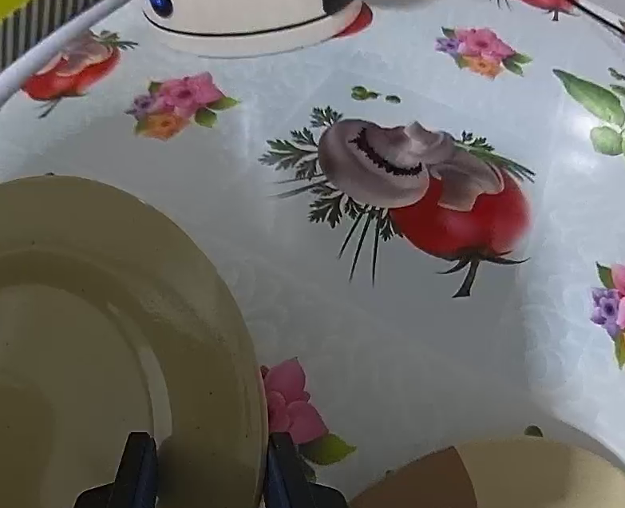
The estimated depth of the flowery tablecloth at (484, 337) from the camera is 17.4 cm.
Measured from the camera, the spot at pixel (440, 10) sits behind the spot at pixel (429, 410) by 13.7 cm.
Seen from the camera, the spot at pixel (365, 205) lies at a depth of 20.7 cm.
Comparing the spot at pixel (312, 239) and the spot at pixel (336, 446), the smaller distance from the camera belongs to the spot at pixel (336, 446).
